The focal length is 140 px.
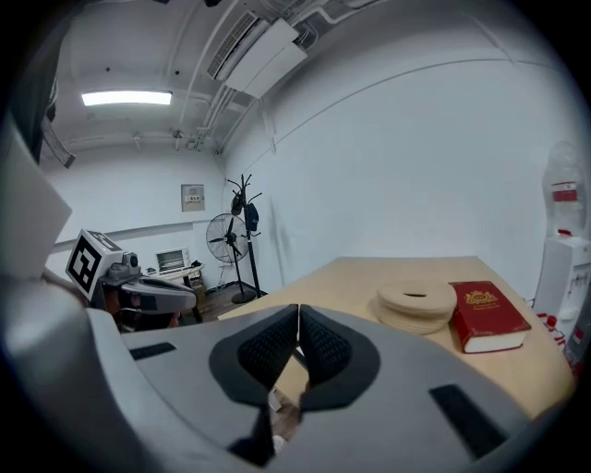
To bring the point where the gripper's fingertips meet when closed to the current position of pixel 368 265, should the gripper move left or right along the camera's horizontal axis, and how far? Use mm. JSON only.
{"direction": "right", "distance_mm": 461}

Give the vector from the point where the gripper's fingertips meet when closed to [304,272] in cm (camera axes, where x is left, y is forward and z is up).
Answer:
(-7.5, 139.8, -32.7)

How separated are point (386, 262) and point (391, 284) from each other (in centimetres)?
52.4

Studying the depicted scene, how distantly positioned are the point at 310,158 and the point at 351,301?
1.254 m

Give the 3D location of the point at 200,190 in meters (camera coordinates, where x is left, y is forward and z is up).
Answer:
(1.971, 2.408, 0.951)

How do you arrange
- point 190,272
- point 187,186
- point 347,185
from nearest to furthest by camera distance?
point 347,185, point 190,272, point 187,186

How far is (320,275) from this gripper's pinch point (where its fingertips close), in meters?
0.723

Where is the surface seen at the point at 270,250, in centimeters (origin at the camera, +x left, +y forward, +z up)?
(38.6, 189.1, -18.3)

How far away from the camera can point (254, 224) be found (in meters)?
1.442

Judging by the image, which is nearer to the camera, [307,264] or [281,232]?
[307,264]

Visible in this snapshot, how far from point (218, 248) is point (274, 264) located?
107.8 centimetres

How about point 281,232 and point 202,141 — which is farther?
point 202,141

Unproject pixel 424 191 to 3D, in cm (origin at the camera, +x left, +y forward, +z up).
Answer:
(-79.7, 67.6, 29.0)

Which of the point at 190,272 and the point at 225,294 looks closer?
the point at 190,272

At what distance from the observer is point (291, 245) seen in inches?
62.44

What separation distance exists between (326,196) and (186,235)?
2.638 m

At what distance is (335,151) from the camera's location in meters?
1.045

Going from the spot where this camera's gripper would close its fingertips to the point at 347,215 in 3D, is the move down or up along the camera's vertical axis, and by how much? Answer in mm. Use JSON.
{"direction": "up", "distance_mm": 229}

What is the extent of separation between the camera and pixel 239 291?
2.449 m

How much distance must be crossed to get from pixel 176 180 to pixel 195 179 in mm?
368

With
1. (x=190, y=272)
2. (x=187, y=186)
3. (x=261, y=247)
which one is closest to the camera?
(x=190, y=272)

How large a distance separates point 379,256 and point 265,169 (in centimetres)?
166.9

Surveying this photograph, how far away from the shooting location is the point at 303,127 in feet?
3.997

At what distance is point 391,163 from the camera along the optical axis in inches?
30.89

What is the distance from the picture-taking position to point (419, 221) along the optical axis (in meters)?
0.725

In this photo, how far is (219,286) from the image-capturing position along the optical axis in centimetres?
260.8

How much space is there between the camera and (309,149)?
1.218 meters
